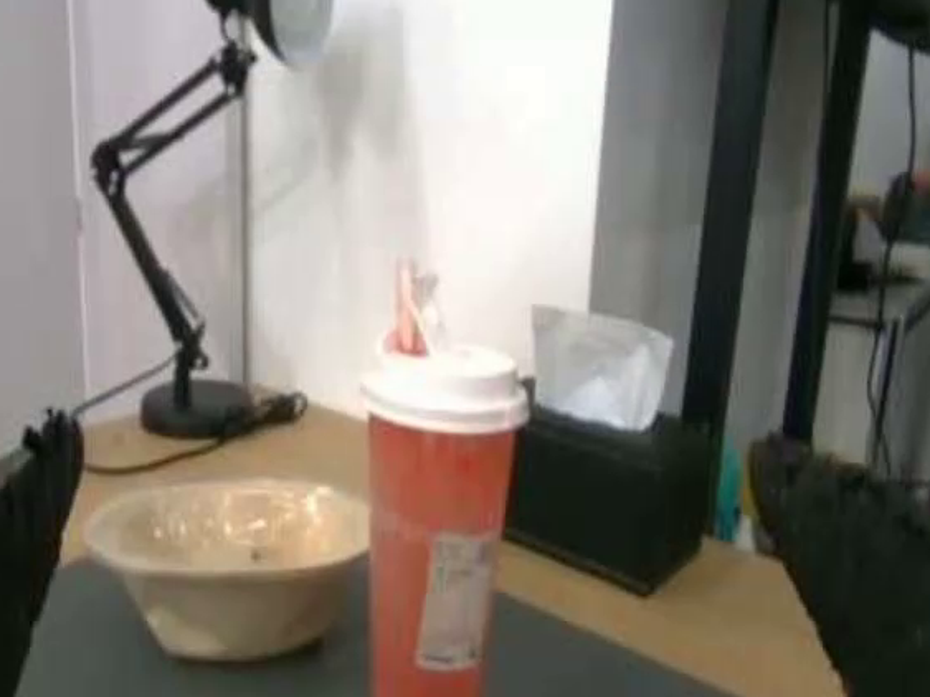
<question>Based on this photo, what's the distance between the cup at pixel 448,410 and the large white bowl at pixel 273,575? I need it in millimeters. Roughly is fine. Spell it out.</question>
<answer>One hundred seventy-five millimetres</answer>
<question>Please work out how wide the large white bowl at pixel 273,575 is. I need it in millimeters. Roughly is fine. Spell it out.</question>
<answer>One hundred fifty-five millimetres</answer>
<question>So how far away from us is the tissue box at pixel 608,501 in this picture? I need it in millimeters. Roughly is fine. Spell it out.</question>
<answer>Six hundred eighty-eight millimetres</answer>
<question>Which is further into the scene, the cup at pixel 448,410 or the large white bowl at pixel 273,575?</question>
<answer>The large white bowl</answer>
